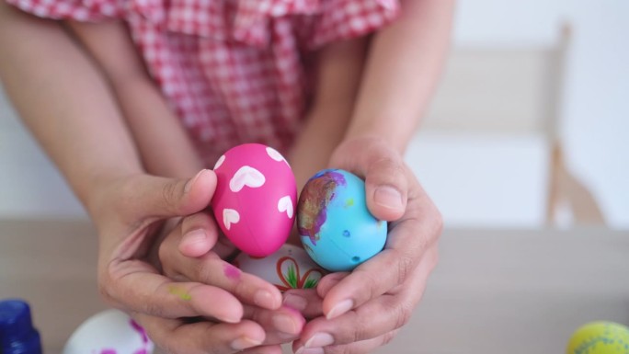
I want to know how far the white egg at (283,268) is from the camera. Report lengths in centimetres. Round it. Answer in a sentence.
By my estimate, the white egg at (283,268) is 45 cm from the camera.
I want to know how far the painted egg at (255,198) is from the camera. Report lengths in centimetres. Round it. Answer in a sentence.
By my estimate, the painted egg at (255,198) is 42 cm from the camera.
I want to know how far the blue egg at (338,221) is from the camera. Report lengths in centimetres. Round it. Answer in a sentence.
By my estimate, the blue egg at (338,221) is 42 cm from the camera.
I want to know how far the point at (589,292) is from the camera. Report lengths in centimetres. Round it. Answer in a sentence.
By my estimate, the point at (589,292) is 53 cm from the camera.
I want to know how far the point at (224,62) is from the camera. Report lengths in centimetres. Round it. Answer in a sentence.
By my estimate, the point at (224,62) is 58 cm from the camera.
